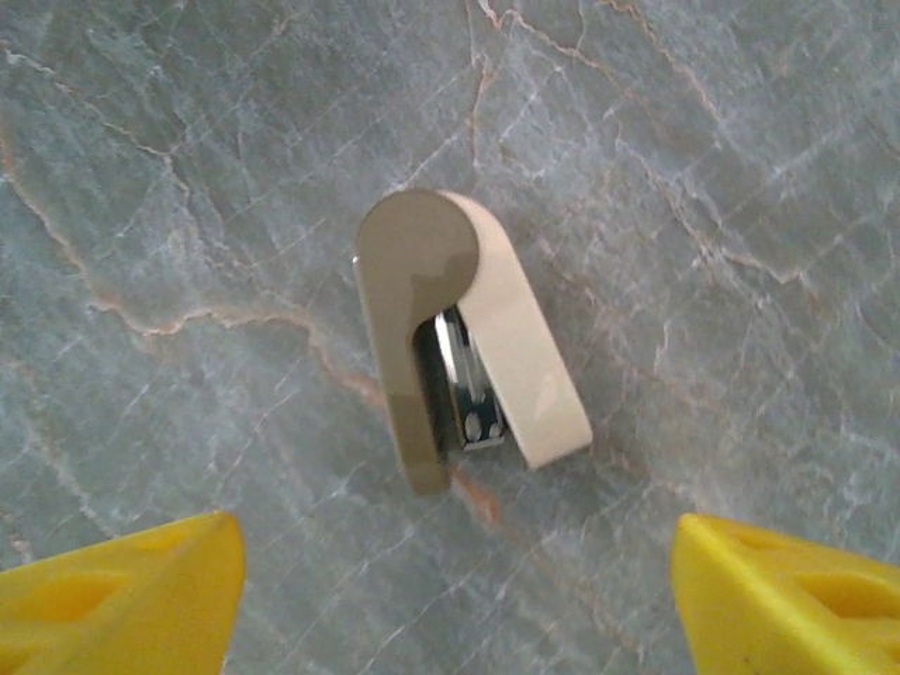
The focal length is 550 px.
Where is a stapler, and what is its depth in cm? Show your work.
Position in the image: (470, 364)
Edge pixels: (432, 192), (494, 443)
Size in pixels = √((494 − 432)² + (443 − 192)²) = 259 px
Real size ≈ 5.6 cm
Depth = focal length × real size / size in pixels = 550 × 5.6 / 259 = 11.9 cm
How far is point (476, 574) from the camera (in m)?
0.143
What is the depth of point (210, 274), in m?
0.143
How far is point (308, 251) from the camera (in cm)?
14.1
